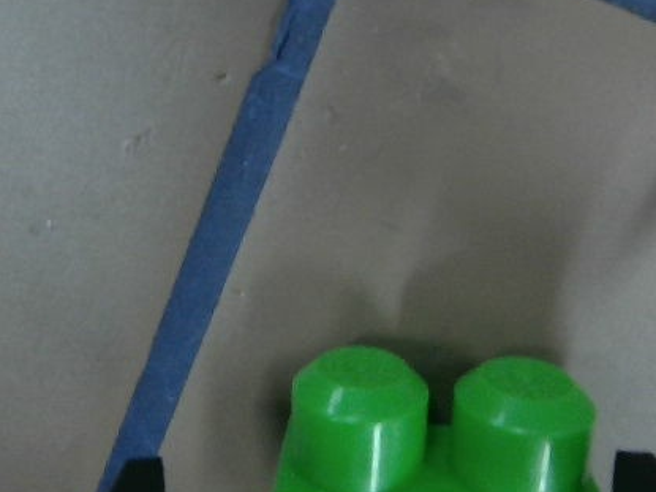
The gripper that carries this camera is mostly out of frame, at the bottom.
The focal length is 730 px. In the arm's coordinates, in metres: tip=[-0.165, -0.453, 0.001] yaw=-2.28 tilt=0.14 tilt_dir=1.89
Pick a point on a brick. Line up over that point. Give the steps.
Brick: at (441, 478)
Going straight down, the gripper lands at: (386, 477)
Offset right in the image: about 0.011 m
Offset up in the image: about 0.011 m
Image right, in the arm's axes = (cos(yaw), sin(yaw)) = (cos(-2.28), sin(-2.28)) = (-0.651, -0.759)
Image up, in the arm's axes = (-sin(yaw), cos(yaw)) = (0.759, -0.651)
Move = offset right * image right + offset up * image up = 0.011 * (-0.651, -0.759) + 0.011 * (0.759, -0.651) = (0.001, -0.016) m
Target = tip + move = (-0.165, -0.453) + (0.001, -0.016) = (-0.164, -0.469) m
Length of the move = sqrt(0.001^2 + (-0.016)^2) = 0.016 m
Lined up already (within 0.02 m)? 0.016 < 0.02, so yes
